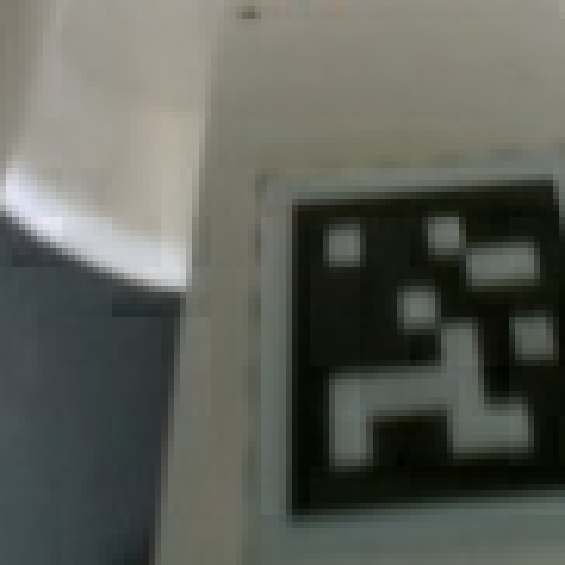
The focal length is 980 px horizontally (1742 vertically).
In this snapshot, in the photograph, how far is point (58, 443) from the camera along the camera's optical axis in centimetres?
16.5

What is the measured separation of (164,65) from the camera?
14.5 centimetres

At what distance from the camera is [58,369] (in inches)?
6.32

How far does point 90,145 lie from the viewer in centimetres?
14.3

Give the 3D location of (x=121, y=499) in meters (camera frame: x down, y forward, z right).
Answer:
(0.021, 0.170, -0.027)

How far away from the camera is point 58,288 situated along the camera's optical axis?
0.512 feet

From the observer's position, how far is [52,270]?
15.5cm

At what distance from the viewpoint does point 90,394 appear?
6.42 inches

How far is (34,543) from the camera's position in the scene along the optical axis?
0.170 metres

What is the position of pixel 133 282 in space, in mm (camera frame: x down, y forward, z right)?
(0, 158, -23)

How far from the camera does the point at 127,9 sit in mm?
142
